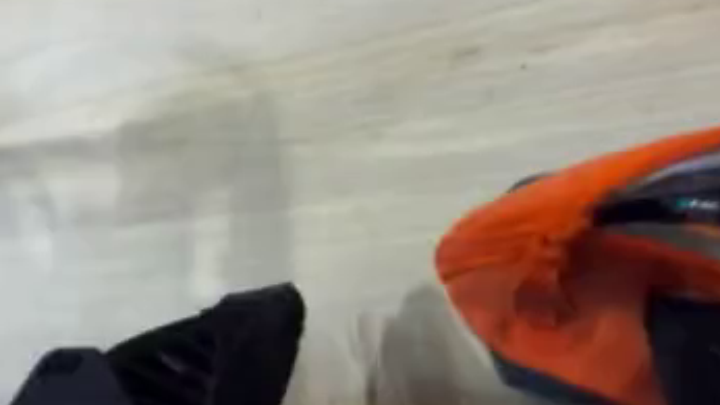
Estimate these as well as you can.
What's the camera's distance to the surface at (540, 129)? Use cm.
28.5 centimetres.

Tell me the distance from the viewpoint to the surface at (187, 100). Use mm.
362 millimetres.

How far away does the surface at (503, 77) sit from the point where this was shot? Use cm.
29.6 centimetres.

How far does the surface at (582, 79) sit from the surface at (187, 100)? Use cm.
17.9 centimetres.

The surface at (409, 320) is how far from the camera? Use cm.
29.5 centimetres.

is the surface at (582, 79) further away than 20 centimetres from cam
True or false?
True.

